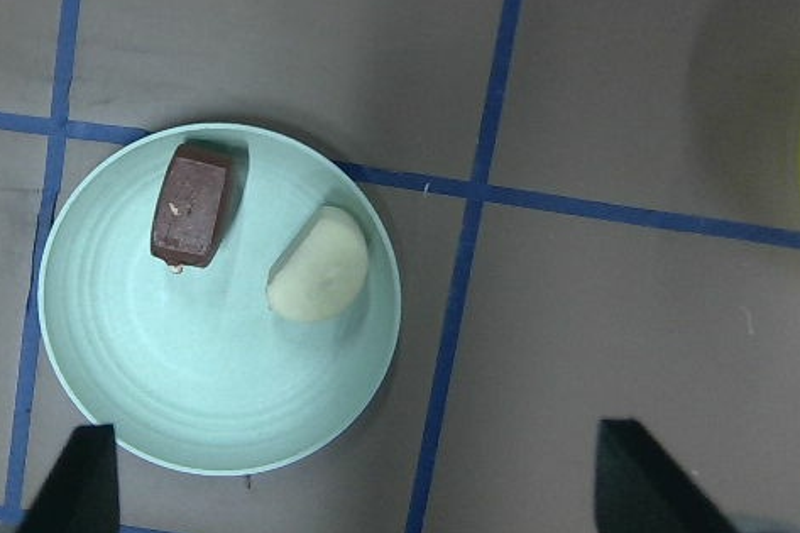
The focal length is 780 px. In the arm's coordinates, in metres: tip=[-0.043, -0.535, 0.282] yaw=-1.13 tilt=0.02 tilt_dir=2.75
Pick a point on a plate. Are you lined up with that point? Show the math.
Plate: at (215, 386)
Going straight down, the gripper lands at: (319, 208)
Gap right in the picture ~ -0.060 m
Gap up in the picture ~ -0.109 m
Picture right, in the arm's axes = (cos(yaw), sin(yaw)) = (cos(-1.13), sin(-1.13)) = (0.427, -0.904)
Picture up, in the arm's axes = (-sin(yaw), cos(yaw)) = (0.904, 0.427)
Move = gap right * picture right + gap up * picture up = -0.060 * (0.427, -0.904) + (-0.109) * (0.904, 0.427) = (-0.124, 0.008) m
New position = tip + move = (-0.043, -0.535) + (-0.124, 0.008) = (-0.167, -0.527) m
Distance to move = sqrt((-0.124)**2 + 0.008**2) = 0.124 m
Lined up (within 0.02 m)? 0.124 >= 0.02, so no
